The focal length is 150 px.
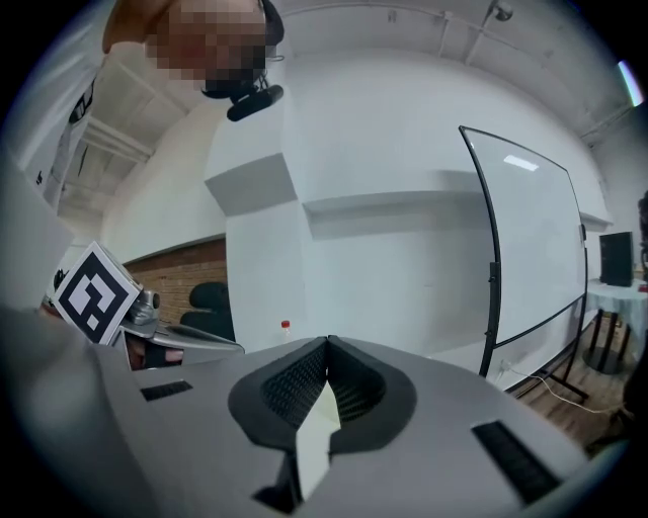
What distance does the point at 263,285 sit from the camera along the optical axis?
61.6 centimetres

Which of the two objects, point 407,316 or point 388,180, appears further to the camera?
point 407,316

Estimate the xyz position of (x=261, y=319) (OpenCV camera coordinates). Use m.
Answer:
(-0.281, 0.260, 0.613)

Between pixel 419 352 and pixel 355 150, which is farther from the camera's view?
pixel 419 352

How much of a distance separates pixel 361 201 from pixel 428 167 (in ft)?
1.14

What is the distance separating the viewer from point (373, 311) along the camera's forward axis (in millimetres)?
708

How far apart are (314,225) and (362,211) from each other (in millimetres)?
254

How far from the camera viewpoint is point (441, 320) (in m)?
0.65

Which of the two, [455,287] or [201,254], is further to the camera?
[201,254]

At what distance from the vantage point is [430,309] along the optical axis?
2.166 feet

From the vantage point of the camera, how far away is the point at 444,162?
0.54m

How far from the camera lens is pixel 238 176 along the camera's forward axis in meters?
0.52

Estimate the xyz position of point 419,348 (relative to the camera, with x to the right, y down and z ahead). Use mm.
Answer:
(484, 463, 658)

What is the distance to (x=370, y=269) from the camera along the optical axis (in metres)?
0.72

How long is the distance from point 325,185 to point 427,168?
0.47 m

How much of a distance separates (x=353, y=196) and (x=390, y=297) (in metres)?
0.50

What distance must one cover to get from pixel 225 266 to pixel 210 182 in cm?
52.1

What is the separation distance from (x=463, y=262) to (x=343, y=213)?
2.220 ft

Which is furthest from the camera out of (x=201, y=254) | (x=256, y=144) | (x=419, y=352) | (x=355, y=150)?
(x=201, y=254)

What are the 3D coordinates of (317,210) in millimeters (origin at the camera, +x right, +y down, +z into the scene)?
(-44, -240, 737)

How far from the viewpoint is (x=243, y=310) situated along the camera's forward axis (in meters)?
0.63

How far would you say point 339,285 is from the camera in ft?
2.43

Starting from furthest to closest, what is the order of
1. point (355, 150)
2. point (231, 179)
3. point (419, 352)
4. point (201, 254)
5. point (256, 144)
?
point (201, 254), point (419, 352), point (355, 150), point (231, 179), point (256, 144)
